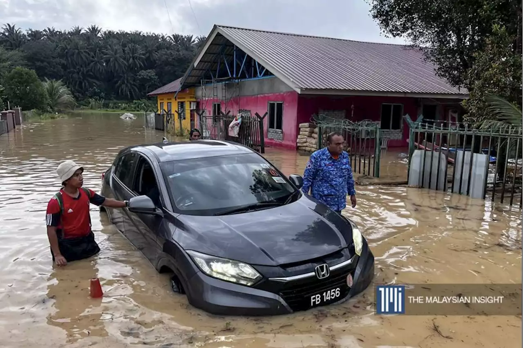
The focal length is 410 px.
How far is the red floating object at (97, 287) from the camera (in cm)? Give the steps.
Edge pixels: (96, 277), (96, 298)
True size: about 19.5 cm
Size in pixels = 298 - 277 = 21 px
Depth = focal length * true size / size in pixels = 410 * 19.5 / 21 = 380.7 cm
